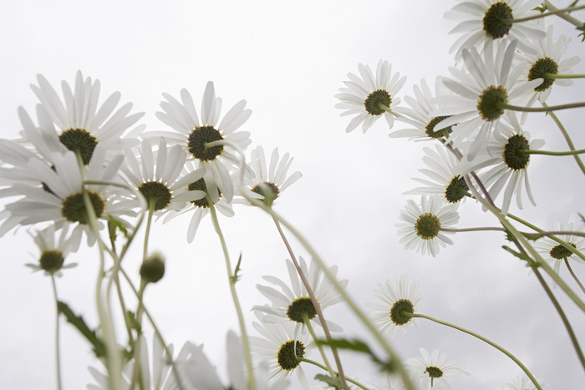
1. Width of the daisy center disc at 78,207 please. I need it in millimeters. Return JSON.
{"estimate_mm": 18}
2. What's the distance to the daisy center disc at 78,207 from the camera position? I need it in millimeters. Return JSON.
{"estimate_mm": 242}
